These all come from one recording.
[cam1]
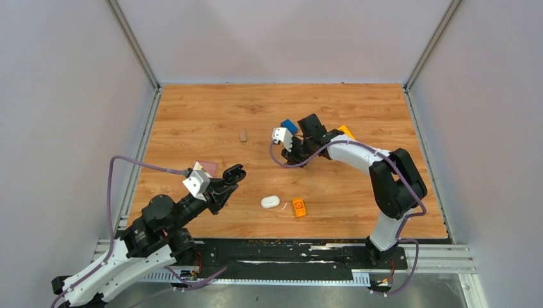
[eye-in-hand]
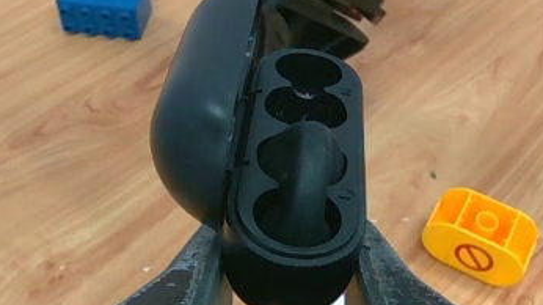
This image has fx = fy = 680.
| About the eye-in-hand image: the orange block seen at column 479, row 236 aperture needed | 6 centimetres. |
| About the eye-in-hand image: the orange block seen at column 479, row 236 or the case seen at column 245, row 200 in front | The case. |
